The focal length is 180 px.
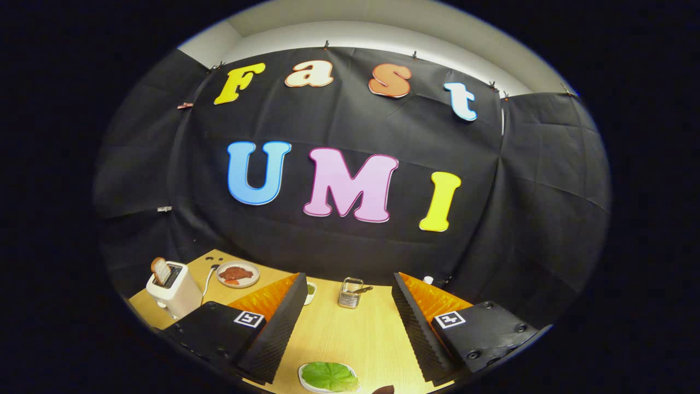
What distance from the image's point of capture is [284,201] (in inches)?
28.20

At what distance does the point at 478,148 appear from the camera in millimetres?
683

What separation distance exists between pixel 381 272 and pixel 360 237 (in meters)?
0.226

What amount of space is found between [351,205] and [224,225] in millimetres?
673

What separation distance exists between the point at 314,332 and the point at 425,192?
73.2 centimetres

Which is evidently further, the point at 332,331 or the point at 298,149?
the point at 298,149

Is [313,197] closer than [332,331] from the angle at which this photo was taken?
No

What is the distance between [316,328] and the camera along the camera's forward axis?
413 mm

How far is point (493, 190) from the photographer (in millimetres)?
713

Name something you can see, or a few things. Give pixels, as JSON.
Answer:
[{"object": "toaster", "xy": [174, 293]}]

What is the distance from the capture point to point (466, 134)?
0.672 m

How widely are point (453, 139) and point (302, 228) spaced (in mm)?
813

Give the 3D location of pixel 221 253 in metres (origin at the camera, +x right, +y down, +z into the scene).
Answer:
(-0.728, 0.305, 0.745)

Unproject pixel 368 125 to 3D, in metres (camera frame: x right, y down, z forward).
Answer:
(0.056, -0.372, 0.673)

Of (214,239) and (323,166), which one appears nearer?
(323,166)

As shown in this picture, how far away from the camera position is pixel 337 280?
0.776m

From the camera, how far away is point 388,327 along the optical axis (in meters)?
0.443

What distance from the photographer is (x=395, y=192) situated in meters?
0.719
